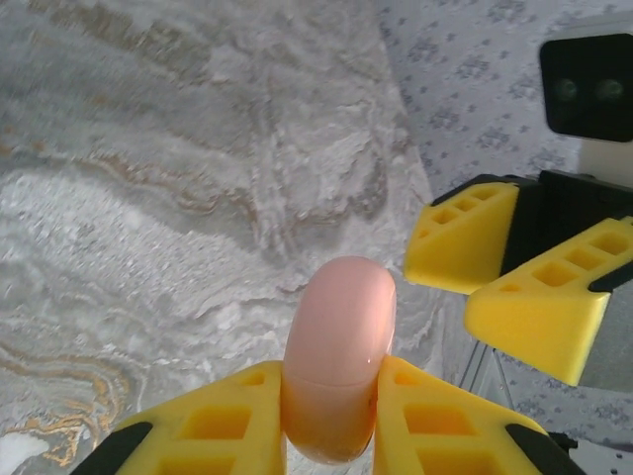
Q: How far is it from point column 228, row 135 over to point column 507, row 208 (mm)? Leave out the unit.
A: 219
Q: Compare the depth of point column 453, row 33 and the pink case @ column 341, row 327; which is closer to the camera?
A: pink case @ column 341, row 327
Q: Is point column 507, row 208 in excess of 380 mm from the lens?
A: no
